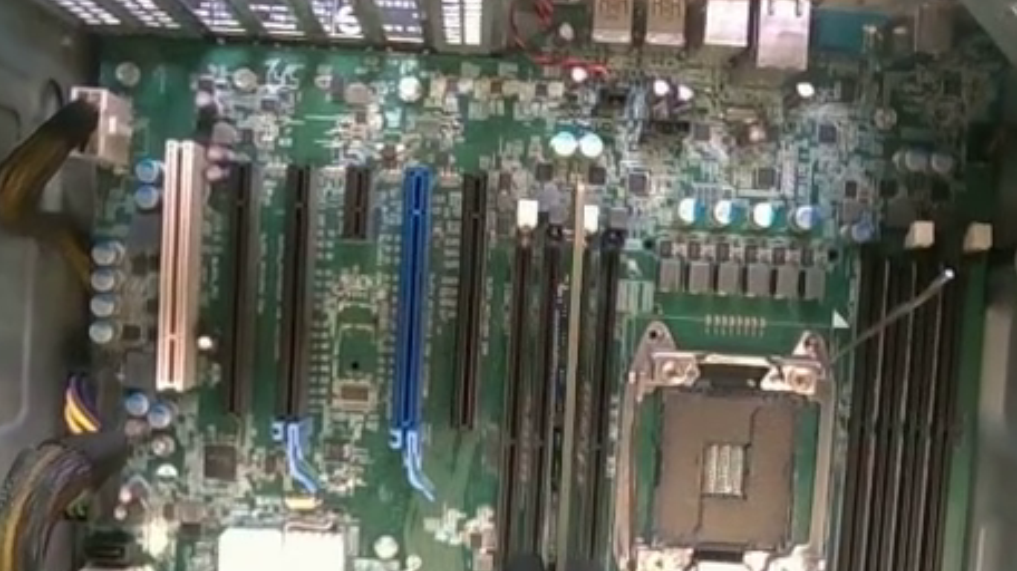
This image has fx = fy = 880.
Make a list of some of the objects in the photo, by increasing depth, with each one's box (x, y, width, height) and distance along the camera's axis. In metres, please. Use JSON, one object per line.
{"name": "multicolored cable bundle", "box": [62, 375, 41, 60], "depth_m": 0.279}
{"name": "black RAM slot", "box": [279, 165, 35, 257], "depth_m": 0.302}
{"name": "black RAM slot", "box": [341, 165, 31, 76], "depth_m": 0.303}
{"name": "blue expansion slot", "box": [390, 167, 45, 333], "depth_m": 0.305}
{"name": "black RAM slot", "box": [221, 163, 40, 252], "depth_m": 0.305}
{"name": "black RAM slot", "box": [451, 174, 37, 254], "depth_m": 0.308}
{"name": "black RAM slot", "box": [524, 225, 42, 324], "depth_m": 0.311}
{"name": "black RAM slot", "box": [578, 230, 46, 330], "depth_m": 0.312}
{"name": "black RAM slot", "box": [497, 232, 36, 326], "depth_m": 0.313}

